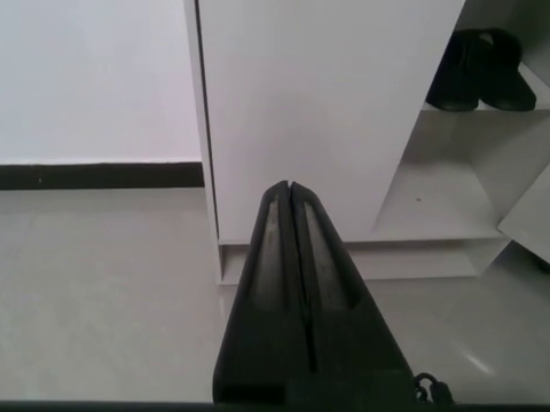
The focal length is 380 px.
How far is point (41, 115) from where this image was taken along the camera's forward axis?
60.8 centimetres

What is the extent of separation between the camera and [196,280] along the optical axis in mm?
628

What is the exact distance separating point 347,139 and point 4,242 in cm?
62.5

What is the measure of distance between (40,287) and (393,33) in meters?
0.63

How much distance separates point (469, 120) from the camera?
666 mm

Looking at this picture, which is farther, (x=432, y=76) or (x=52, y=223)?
(x=52, y=223)

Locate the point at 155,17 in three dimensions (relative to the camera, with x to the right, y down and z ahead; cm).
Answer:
(-16.9, -26.6, 52.2)

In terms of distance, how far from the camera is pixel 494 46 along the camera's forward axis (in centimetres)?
50.6

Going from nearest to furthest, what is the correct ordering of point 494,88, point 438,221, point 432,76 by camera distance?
point 432,76 → point 494,88 → point 438,221

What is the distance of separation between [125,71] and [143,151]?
0.15 meters

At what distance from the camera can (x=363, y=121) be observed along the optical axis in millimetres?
399

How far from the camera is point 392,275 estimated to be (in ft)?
2.15

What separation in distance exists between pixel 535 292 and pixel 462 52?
44.9cm

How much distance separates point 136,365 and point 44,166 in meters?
0.40

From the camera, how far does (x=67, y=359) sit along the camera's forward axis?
1.763 ft

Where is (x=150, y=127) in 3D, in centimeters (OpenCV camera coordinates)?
(-21.6, -13.6, 64.2)

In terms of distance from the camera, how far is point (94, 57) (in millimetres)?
553

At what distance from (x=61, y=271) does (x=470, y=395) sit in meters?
0.68

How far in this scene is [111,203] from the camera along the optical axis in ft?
2.32

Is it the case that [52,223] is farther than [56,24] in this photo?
Yes

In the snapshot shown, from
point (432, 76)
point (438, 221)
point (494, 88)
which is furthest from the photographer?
point (438, 221)

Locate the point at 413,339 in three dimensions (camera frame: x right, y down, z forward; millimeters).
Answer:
(219, 213, 601)
